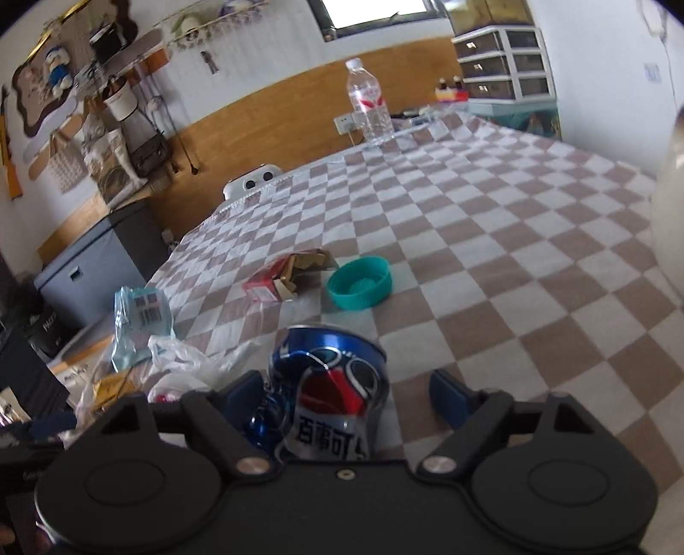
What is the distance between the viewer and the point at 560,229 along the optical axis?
0.751ft

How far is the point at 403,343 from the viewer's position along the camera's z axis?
0.196m

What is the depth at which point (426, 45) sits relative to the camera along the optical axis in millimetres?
1164

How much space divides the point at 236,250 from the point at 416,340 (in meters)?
0.348

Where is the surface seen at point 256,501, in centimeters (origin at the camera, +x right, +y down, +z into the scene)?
(-1.7, 3.7, 4.6)

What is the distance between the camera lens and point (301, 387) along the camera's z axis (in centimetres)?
11.9

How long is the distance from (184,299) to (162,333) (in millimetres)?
91

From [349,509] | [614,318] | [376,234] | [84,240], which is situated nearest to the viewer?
[349,509]

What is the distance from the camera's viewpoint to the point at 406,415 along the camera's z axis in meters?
0.154

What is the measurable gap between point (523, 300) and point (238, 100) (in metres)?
1.516

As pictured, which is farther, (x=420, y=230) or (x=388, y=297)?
(x=420, y=230)

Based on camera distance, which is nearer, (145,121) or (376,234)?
(376,234)

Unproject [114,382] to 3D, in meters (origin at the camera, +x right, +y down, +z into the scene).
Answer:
(-0.215, 0.079, 0.224)

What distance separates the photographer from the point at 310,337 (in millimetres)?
128

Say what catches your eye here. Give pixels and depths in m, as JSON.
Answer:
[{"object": "red carton", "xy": [282, 278], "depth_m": 0.237}, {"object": "crushed blue Pepsi can", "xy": [334, 384], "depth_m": 0.116}]

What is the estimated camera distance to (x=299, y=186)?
604 mm

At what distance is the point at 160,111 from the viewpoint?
3.744 ft

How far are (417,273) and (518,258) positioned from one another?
8.3 centimetres
